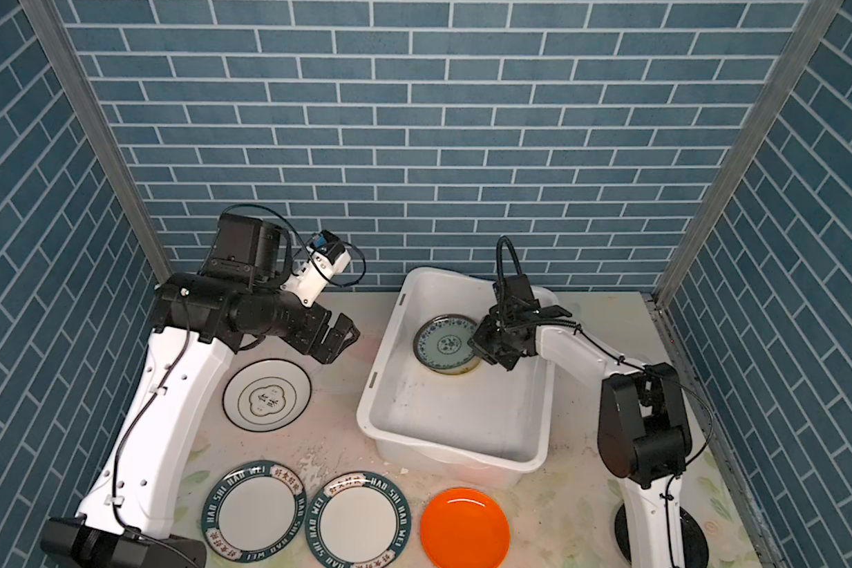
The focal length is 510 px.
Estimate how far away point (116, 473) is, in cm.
42.2
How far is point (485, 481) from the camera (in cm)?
91.6
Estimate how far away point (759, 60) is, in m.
0.87
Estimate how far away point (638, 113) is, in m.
0.93
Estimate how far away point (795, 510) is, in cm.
85.7
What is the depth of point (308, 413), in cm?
102.4
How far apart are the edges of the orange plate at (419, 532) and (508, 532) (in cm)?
15.3
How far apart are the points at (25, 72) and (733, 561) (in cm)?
136.3
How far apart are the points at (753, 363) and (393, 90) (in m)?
0.83
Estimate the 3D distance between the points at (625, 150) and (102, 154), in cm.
99.9
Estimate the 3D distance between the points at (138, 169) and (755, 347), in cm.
123.5
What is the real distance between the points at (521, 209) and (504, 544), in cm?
66.8
